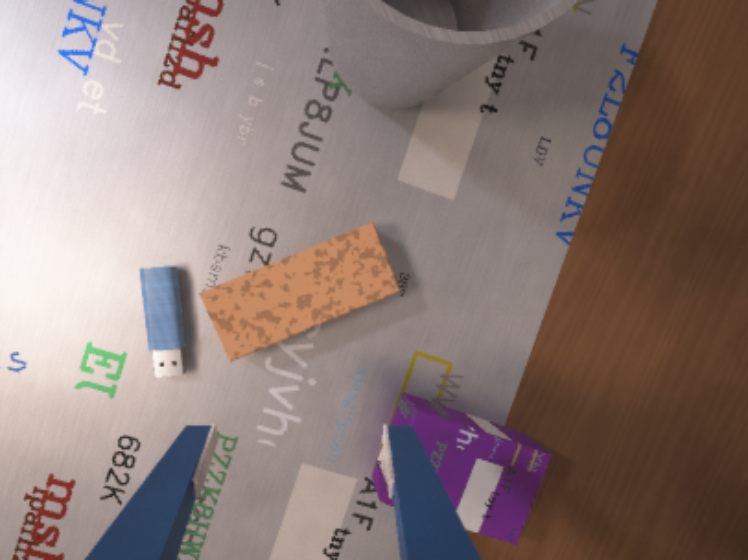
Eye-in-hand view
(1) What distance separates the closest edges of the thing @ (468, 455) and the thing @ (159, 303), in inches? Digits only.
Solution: 4
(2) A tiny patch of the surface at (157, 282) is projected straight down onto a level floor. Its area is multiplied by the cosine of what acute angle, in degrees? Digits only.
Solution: 1
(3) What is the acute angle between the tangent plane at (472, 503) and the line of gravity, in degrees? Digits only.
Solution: 90
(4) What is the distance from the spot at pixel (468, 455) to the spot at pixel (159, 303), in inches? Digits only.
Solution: 6
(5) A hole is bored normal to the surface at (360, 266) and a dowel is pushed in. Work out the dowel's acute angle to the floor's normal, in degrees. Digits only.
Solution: 0
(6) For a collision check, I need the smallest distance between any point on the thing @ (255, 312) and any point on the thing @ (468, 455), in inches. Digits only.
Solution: 2
